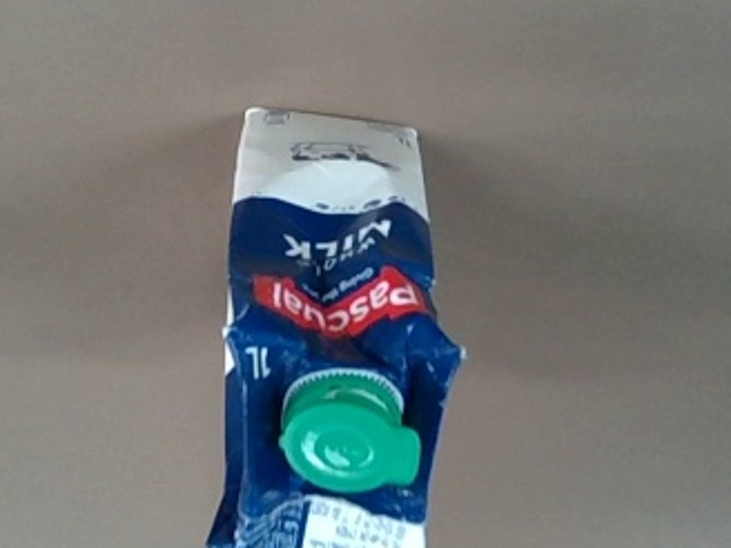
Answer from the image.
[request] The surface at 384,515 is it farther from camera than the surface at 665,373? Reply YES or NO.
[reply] NO
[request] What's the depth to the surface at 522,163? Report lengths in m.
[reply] The camera depth at the surface at 522,163 is 0.389 m.
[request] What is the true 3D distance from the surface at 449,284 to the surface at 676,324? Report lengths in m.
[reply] As the crow flies, the surface at 449,284 to the surface at 676,324 is 0.116 m.
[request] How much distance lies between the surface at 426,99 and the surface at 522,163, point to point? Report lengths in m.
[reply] In the real scene, the surface at 426,99 and the surface at 522,163 are separated by 0.053 m, point to point.
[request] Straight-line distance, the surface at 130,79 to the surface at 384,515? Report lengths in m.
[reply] The straight-line distance between the surface at 130,79 and the surface at 384,515 is 0.227 m.
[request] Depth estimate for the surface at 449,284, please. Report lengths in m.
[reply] The surface at 449,284 lies at roughly 0.415 m from the camera.
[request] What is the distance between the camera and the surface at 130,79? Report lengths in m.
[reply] The distance between the lens and the surface at 130,79 is 0.366 m.
